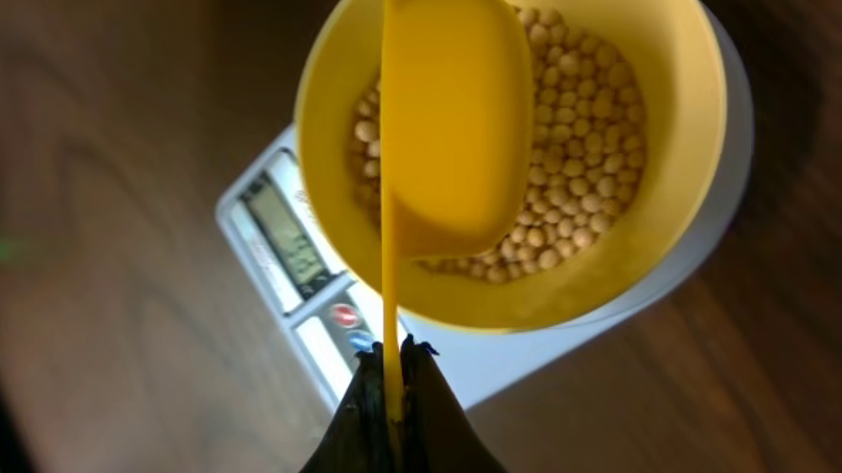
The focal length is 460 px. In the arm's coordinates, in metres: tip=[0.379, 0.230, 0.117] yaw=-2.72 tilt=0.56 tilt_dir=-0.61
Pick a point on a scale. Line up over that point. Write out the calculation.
Scale: pixel (323, 304)
Spot straight below the gripper: (469, 311)
Gap right in the image ≈ -0.068 m
Gap up in the image ≈ 0.002 m
Image right, in the arm's axes = (cos(yaw), sin(yaw)) = (cos(-2.72), sin(-2.72)) = (-0.912, -0.409)
Image up, in the arm's axes = (-sin(yaw), cos(yaw)) = (0.409, -0.912)
Move = gap right × image right + gap up × image up = -0.068 × (-0.912, -0.409) + 0.002 × (0.409, -0.912) = (0.063, 0.026) m
Target = tip + move = (0.379, 0.230) + (0.063, 0.026) = (0.442, 0.256) m
Length of the move = √(0.063² + 0.026²) = 0.068 m
Already lined up (within 0.02 m)? 0.068 ≥ 0.02, so no
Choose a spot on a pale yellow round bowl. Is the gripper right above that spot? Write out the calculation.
Pale yellow round bowl: pixel (682, 80)
Spot straight below the gripper: (469, 311)
Gap right in the image ≈ 0.070 m
Gap up in the image ≈ 0.078 m
Image right, in the arm's axes = (cos(yaw), sin(yaw)) = (cos(-2.72), sin(-2.72)) = (-0.912, -0.409)
Image up, in the arm's axes = (-sin(yaw), cos(yaw)) = (0.409, -0.912)
Move = gap right × image right + gap up × image up = 0.070 × (-0.912, -0.409) + 0.078 × (0.409, -0.912) = (-0.032, -0.100) m
Target = tip + move = (0.379, 0.230) + (-0.032, -0.100) = (0.347, 0.130) m
Length of the move = √((-0.032)² + (-0.100)²) = 0.105 m
Lined up (within 0.02 m)? 0.105 ≥ 0.02, so no
